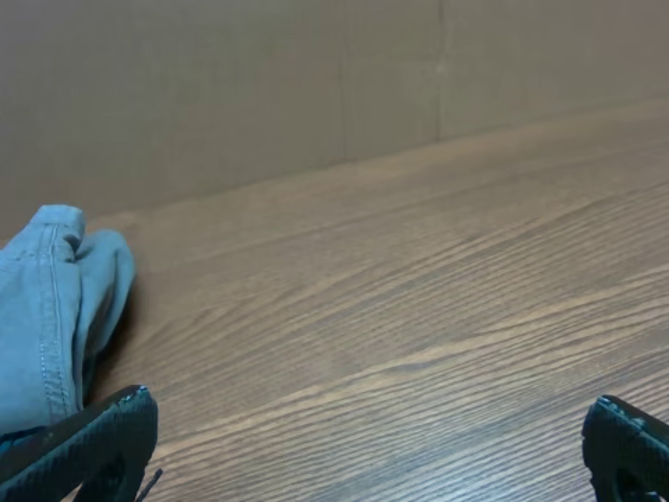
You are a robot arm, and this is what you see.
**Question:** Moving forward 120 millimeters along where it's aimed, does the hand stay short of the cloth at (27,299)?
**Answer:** yes

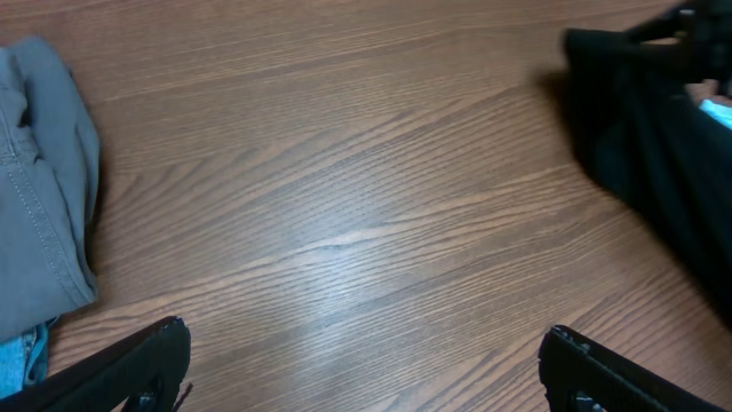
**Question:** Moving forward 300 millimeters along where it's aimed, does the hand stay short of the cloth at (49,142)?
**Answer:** no

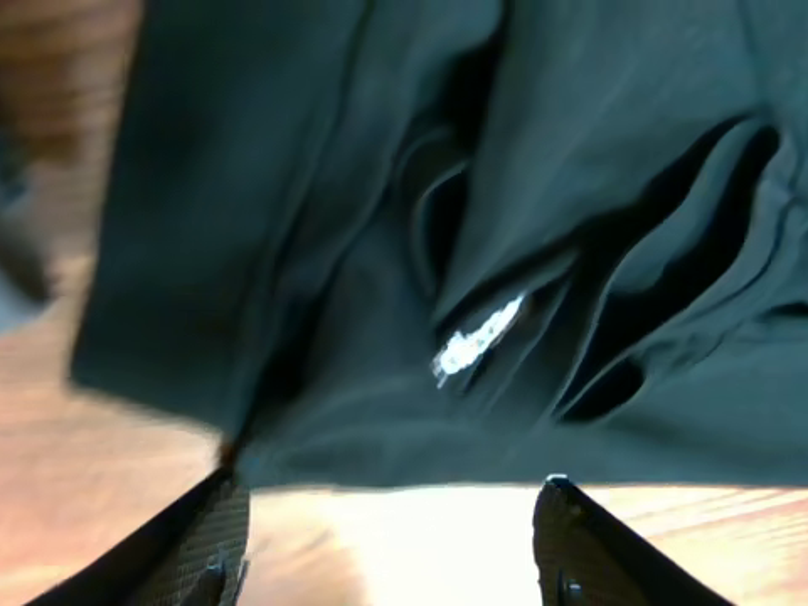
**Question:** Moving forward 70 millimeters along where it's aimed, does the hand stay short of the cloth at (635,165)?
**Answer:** yes

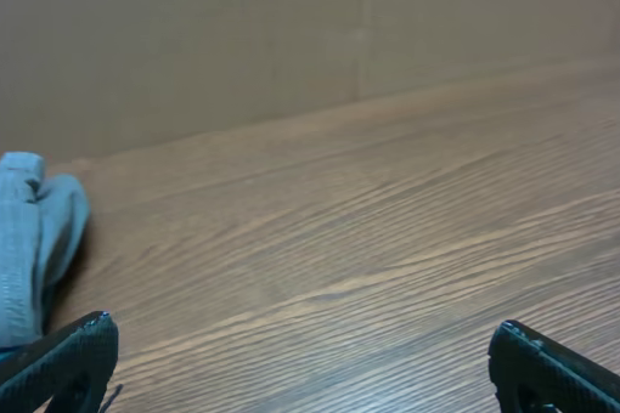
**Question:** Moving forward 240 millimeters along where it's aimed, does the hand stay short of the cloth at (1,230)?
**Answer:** no

